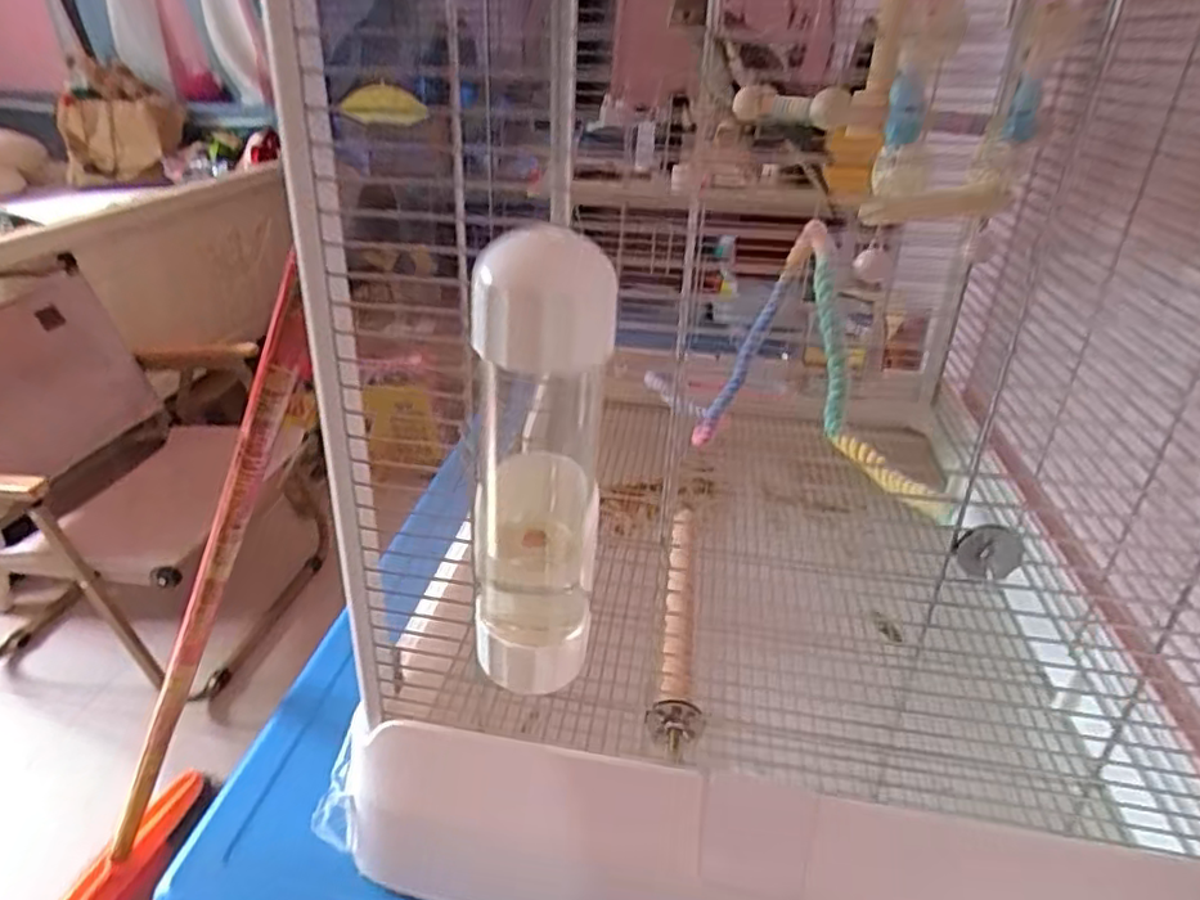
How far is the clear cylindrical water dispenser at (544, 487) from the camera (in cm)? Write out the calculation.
Endpoints: (544, 223), (544, 695)
Real size ≈ 18.1 cm
Apparent size = 695 - 223 = 472 px
Focal length ≈ 770 px
Distance = focal length · real size / apparent size = 770 · 18.1 / 472 = 29.5 cm
